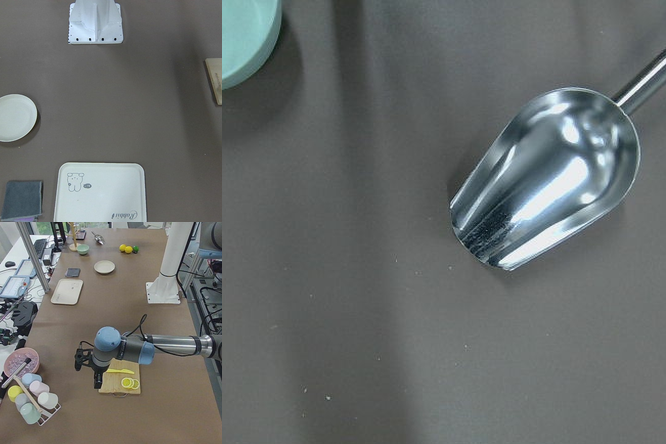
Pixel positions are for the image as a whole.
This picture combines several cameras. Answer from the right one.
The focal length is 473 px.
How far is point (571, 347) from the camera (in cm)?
37.7
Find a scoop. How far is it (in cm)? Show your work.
Pixel: (546, 175)
Opposite edges: (556, 89), (637, 170)
Size in the image = √((637 - 556)² + (170 - 89)²) = 115 px
Physical size ≈ 8.2 cm
Depth = focal length · physical size / size in the image = 473 · 8.2 / 115 = 33.7 cm
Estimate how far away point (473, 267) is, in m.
0.38
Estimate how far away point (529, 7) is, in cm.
38.5
